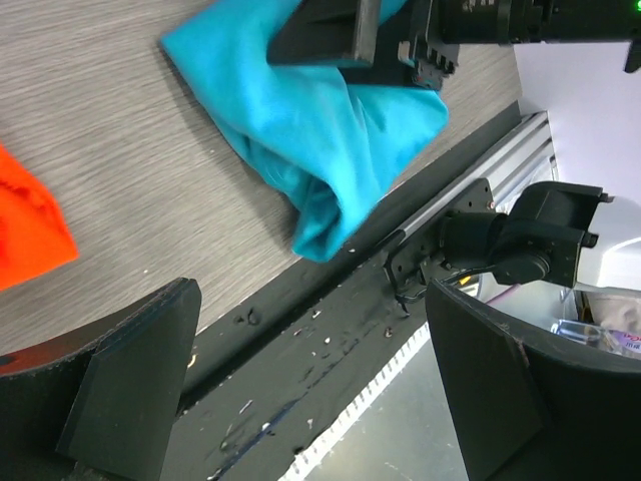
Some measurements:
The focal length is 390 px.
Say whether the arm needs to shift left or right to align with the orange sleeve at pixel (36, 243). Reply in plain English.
The orange sleeve at pixel (36, 243) is positioned to the gripper's left.
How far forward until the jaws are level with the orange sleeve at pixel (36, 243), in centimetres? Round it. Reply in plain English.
The axial distance from the jaws to the orange sleeve at pixel (36, 243) is 4 centimetres.
